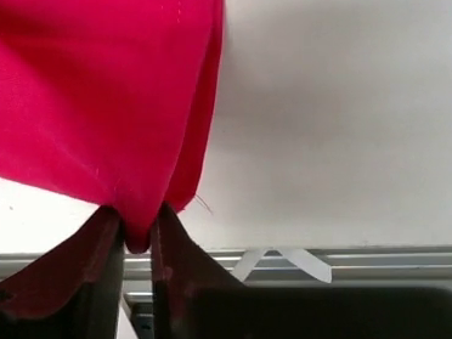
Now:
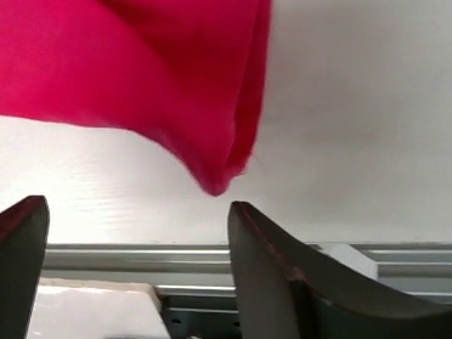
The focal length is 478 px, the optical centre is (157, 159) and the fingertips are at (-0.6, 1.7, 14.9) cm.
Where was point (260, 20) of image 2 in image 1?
[212, 49]
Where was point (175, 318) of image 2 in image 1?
[145, 325]
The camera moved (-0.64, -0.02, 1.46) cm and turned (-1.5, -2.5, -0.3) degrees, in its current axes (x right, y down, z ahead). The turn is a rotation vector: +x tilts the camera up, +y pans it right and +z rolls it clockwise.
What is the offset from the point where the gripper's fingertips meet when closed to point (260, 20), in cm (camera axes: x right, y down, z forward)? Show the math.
In image 1: (212, 49)
Lens distortion: small
With the camera's turn undone = (212, 49) rotated by (1.5, 2.5, 0.3) degrees = (234, 35)
Disparity in x = 234 − 260 = -26 px
Pixels from centre = 234 − 157 = 77 px
Depth = (focal length × move right − pixels from centre × move ahead) / disparity = (478 × (-0.64) − 77 × 1.46) / (-26) = (-305.92 − 112.42) / (-26) = -418.34 / (-26) = 16.1 cm
Right of the camera = (x − centre x) × depth / focal length = (260 − 157) × 16.1 / 478 = 3.5 cm
Down from the camera = (y − centre y) × depth / focal length = (20 − 159) × 16.1 / 478 = -4.7 cm
From the fingertips = (right, down, depth) − fingertips = (3.5, -4.7, 16.1) − (-0.6, 1.7, 14.9) = (4.1, -6.4, 1.2) cm
If I closed now, would that point be between the fingertips? no
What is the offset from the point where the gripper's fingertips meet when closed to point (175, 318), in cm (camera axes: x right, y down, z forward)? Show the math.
In image 1: (145, 325)
Lens distortion: small
With the camera's turn undone = (145, 325) rotated by (1.5, 2.5, 0.3) degrees = (165, 311)
Disparity in x = 165 − 175 = -10 px
Pixels from centre = 165 − 157 = 8 px
Depth = (focal length × move right − pixels from centre × move ahead) / disparity = (478 × (-0.64) − 8 × 1.46) / (-10) = (-305.92 − 11.68) / (-10) = -317.6 / (-10) = 31.8 cm
Right of the camera = (x − centre x) × depth / focal length = (175 − 157) × 31.8 / 478 = 1.2 cm
Down from the camera = (y − centre y) × depth / focal length = (318 − 159) × 31.8 / 478 = 10.6 cm
From the fingertips = (right, down, depth) − fingertips = (1.2, 10.6, 31.8) − (-0.6, 1.7, 14.9) = (1.8, 8.9, 16.9) cm
If I closed now, would that point be between the fingertips? no
